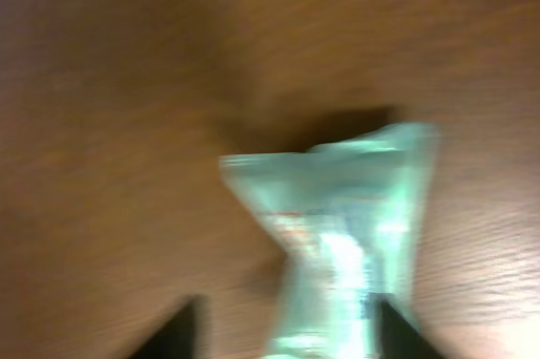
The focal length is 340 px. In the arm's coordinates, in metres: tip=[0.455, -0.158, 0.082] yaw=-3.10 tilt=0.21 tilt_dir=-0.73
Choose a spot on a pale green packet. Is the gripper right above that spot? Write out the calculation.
Pale green packet: pixel (334, 197)
Where the gripper would land: (306, 217)
Offset right in the picture ~ 0.013 m
Offset up in the picture ~ 0.010 m
Picture right, in the arm's axes = (cos(yaw), sin(yaw)) = (cos(-3.10), sin(-3.10)) = (-0.999, -0.042)
Picture up, in the arm's axes = (-sin(yaw), cos(yaw)) = (0.042, -0.999)
Move = offset right * picture right + offset up * picture up = 0.013 * (-0.999, -0.042) + 0.010 * (0.042, -0.999) = (-0.013, -0.011) m
Goal = tip + move = (0.455, -0.158) + (-0.013, -0.011) = (0.442, -0.169) m
Distance to move = sqrt((-0.013)**2 + (-0.011)**2) = 0.017 m
Lined up (within 0.02 m)? 0.017 < 0.02, so yes
